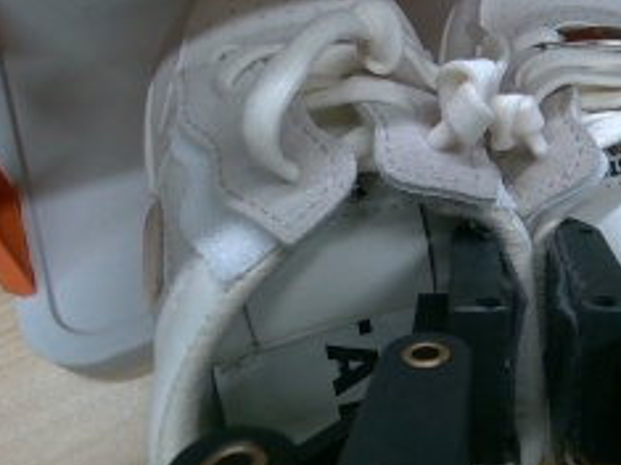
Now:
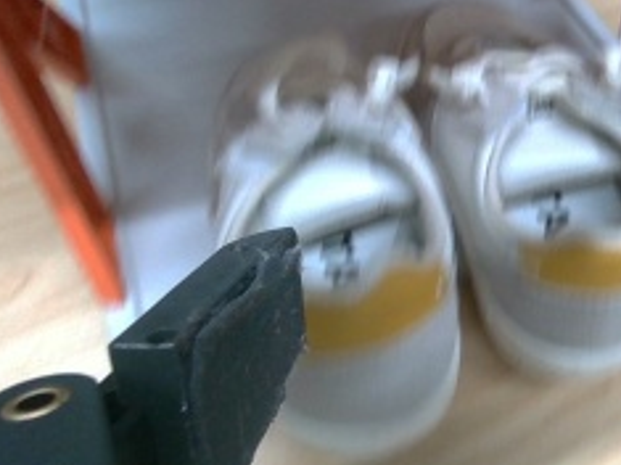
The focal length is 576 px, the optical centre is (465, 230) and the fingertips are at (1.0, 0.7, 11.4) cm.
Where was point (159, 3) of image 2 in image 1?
out of view
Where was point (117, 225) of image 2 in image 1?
[25, 204]
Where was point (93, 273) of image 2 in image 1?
out of view
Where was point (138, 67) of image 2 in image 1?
[46, 19]
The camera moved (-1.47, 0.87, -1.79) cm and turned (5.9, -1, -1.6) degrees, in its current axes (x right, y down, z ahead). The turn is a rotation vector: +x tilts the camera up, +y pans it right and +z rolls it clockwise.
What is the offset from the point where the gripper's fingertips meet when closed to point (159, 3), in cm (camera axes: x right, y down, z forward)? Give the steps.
In image 1: out of view, so can't triangulate
Depth by eye ≈ 27.5 cm
Right of the camera ≈ -14.8 cm
Down from the camera ≈ -10.9 cm
Offset = (right, down, depth) − fingertips = (-14.8, -10.9, 27.5) − (1.0, 0.7, 11.4) = (-15.8, -11.6, 16.1) cm
Is that point where the fingertips would close? no
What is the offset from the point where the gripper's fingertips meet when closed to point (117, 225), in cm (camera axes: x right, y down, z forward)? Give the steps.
In image 1: (25, 204)
Lens distortion: small
With the camera's turn undone = (25, 204) rotated by (-5.9, 1, 1.6) degrees = (41, 251)
Shift in x = 41 − 117 = -76 px
Pixels from centre = 41 − 465 = -424 px
Depth = (focal length × move right − pixels from centre × move ahead) / shift = (576 × (-1.47) − (-424) × (-1.79)) / (-76) = (-846.72 − 758.96) / (-76) = -1605.68 / (-76) = 21.1 cm
Right of the camera = (x − centre x) × depth / focal length = (117 − 465) × 21.1 / 576 = -12.7 cm
Down from the camera = (y − centre y) × depth / focal length = (225 − 230) × 21.1 / 576 = -0.2 cm
Offset = (right, down, depth) − fingertips = (-12.7, -0.2, 21.1) − (1.0, 0.7, 11.4) = (-13.7, -0.9, 9.7) cm
Is that point where the fingertips would close? no
